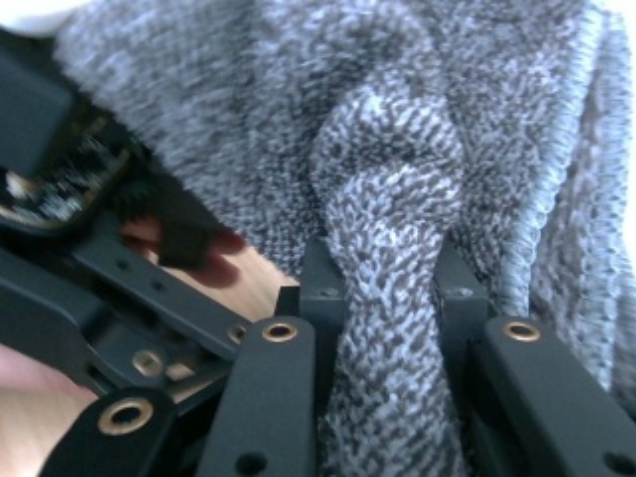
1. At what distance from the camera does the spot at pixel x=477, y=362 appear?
70 millimetres
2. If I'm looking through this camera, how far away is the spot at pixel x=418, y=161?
78 millimetres
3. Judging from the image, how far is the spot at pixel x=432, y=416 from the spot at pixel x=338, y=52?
64 millimetres
